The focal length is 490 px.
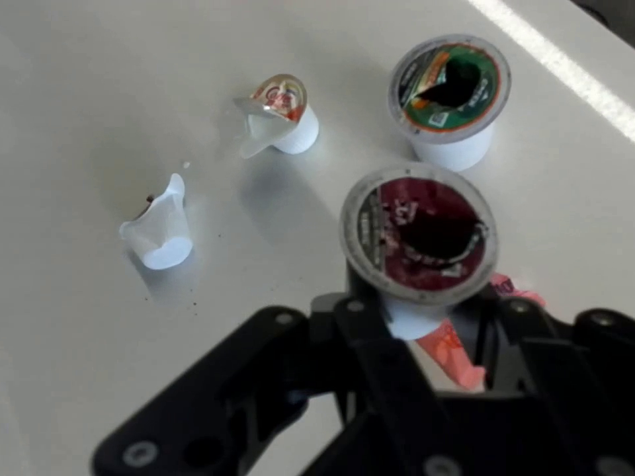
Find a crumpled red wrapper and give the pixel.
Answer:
(455, 357)

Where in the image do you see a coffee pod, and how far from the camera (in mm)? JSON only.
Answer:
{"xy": [419, 228], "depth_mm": 150}

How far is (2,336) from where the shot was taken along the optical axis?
288 mm

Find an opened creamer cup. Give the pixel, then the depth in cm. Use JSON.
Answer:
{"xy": [296, 129], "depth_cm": 24.0}

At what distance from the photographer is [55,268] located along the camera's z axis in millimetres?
290

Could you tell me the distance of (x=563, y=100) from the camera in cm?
22.7

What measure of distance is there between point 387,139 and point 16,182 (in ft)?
0.80

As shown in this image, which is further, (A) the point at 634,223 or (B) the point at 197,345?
(B) the point at 197,345

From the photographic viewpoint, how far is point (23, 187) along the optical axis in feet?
1.04

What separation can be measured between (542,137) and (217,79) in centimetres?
18.5

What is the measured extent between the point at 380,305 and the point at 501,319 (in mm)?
36

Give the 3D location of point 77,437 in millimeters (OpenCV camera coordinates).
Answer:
(-126, 105, 254)

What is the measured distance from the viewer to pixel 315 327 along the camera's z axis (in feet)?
0.41

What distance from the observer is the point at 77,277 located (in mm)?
283

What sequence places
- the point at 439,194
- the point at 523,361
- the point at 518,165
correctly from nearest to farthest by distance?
the point at 523,361
the point at 439,194
the point at 518,165

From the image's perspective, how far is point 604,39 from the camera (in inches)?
9.05

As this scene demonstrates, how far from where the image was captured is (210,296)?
254mm

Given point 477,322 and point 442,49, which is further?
point 442,49

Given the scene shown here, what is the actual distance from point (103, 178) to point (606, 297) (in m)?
0.28

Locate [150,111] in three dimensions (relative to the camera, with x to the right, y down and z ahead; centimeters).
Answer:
(-10.4, -7.9, 30.1)
